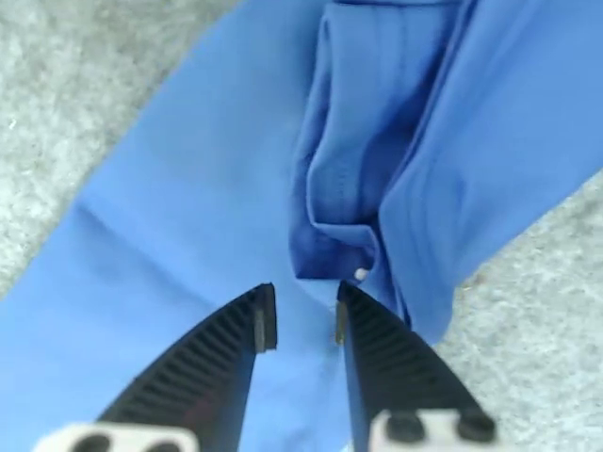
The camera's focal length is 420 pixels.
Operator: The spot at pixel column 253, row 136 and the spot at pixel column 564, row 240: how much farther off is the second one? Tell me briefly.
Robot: 2.8 cm, approximately.
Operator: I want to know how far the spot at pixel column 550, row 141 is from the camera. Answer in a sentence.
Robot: I'd estimate 13.1 cm.
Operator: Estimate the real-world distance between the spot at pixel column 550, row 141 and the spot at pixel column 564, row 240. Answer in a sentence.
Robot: They're about 5.3 cm apart.
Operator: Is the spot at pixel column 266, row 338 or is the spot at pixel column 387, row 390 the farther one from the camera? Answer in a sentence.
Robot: It's the spot at pixel column 266, row 338.
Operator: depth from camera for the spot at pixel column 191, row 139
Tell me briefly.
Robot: Close to 13.8 cm.
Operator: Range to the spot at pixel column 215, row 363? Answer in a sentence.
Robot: It's 9.8 cm away.
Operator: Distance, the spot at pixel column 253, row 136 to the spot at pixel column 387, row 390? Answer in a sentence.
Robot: That's roughly 8.7 cm.
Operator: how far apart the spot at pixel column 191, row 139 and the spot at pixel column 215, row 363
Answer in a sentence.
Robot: The distance is about 7.3 cm.
